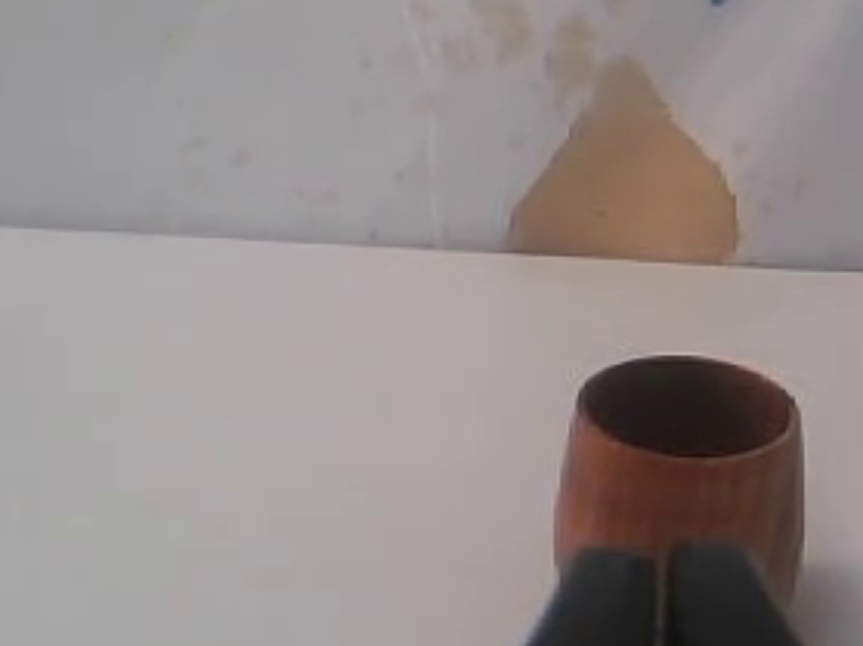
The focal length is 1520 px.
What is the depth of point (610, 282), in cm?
73.9
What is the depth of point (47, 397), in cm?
59.1
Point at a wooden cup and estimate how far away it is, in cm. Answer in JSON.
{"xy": [694, 418], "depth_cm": 47.5}
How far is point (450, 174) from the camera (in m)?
0.747
